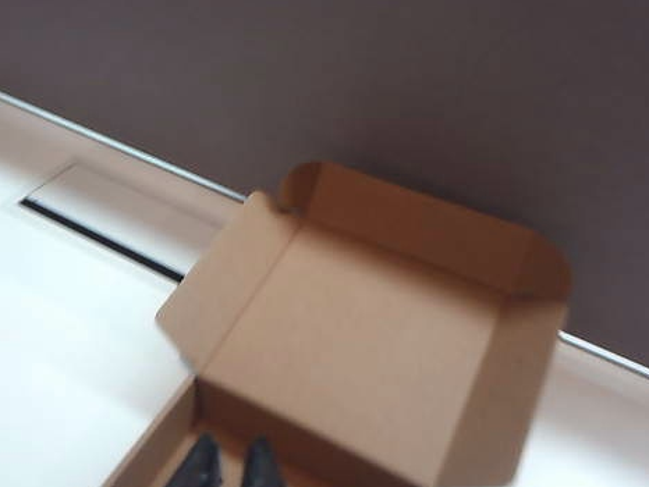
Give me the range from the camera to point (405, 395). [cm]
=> 48.6 centimetres
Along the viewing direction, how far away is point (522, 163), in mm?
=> 509 millimetres
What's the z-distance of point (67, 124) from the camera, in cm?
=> 81.6 centimetres
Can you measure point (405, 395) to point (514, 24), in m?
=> 0.279 metres
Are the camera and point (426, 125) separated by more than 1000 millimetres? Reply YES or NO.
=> NO
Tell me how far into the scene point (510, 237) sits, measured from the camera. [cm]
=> 53.4 centimetres
